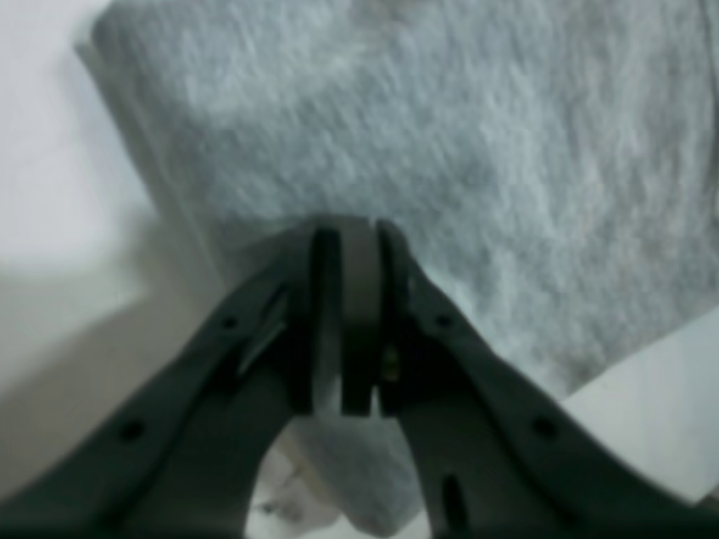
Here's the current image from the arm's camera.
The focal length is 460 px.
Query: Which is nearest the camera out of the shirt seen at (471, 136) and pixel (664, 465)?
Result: the shirt seen at (471, 136)
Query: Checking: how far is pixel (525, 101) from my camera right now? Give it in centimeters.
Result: about 14.2 cm
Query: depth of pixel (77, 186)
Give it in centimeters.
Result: about 12.4 cm
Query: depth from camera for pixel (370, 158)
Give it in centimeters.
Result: about 12.5 cm
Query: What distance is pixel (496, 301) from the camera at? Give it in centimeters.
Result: about 14.1 cm
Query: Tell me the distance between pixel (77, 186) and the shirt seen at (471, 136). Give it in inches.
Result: about 4.4 in
